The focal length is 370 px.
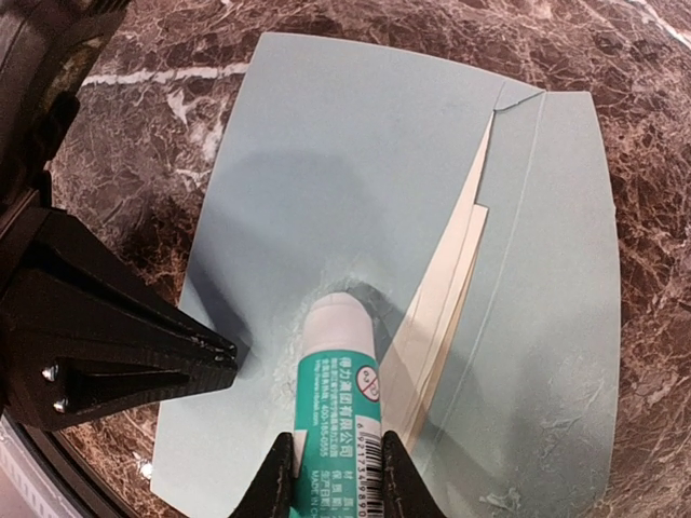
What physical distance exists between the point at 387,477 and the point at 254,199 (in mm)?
100

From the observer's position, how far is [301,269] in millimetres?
125

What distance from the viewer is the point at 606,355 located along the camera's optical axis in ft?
0.327

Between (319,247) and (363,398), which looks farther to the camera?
(319,247)

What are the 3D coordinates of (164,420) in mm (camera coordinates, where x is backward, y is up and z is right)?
(-142, -72, -76)

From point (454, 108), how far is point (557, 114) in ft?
0.122

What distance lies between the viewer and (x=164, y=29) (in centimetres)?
14.7

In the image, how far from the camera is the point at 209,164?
0.137m

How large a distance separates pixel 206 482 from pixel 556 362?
0.486 ft

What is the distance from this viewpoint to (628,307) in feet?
0.321

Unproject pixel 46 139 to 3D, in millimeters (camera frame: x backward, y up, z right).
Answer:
(-65, 28, -67)

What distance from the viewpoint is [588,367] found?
0.101 metres

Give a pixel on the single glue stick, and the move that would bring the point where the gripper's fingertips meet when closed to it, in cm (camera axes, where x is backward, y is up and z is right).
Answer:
(337, 362), offset (0.1, 2.6, 0.0)

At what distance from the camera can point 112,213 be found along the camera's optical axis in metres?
0.151

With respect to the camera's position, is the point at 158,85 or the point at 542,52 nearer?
the point at 542,52

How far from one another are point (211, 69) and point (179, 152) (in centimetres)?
3.9

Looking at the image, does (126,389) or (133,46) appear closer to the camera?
(126,389)

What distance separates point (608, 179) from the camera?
100mm
